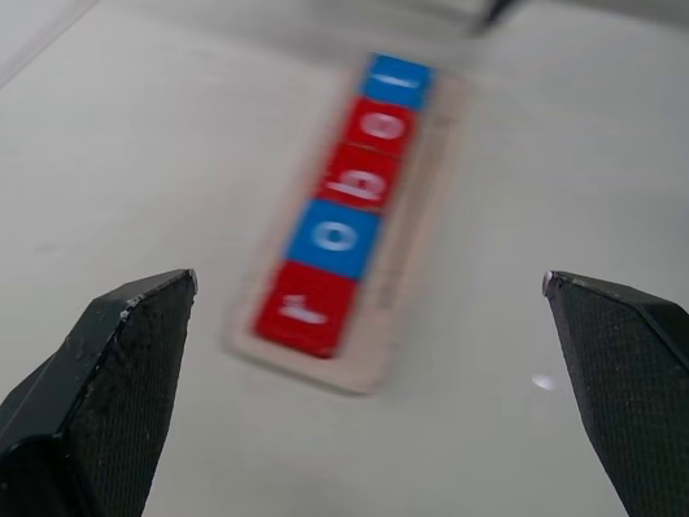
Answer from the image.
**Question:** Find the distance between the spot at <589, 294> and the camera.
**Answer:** 3.5 in

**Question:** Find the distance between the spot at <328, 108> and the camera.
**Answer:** 10.0 in

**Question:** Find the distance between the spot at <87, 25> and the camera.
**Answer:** 10.9 in

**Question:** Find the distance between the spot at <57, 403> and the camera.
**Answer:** 2.3 in

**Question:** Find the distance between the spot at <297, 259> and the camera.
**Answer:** 7.9 in

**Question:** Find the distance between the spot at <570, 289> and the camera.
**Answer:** 3.8 in

